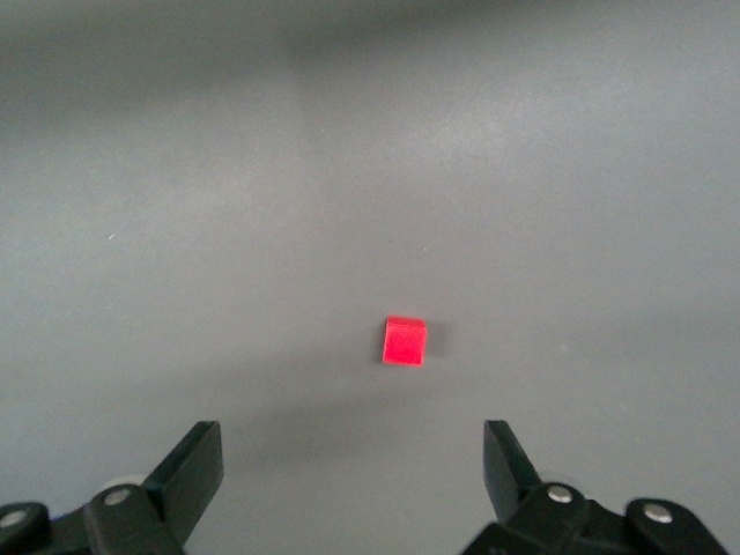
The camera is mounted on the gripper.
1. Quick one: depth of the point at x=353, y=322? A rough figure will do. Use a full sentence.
The camera sees the point at x=353, y=322 at a depth of 43 cm.
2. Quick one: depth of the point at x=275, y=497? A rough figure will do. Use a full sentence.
The camera sees the point at x=275, y=497 at a depth of 46 cm.
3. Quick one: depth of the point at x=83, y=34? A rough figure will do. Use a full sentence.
The camera sees the point at x=83, y=34 at a depth of 41 cm.
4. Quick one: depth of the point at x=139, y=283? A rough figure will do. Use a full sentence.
The camera sees the point at x=139, y=283 at a depth of 44 cm.
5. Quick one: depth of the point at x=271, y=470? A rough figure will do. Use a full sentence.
The camera sees the point at x=271, y=470 at a depth of 45 cm.
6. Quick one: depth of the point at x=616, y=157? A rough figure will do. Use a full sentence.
The camera sees the point at x=616, y=157 at a depth of 40 cm.
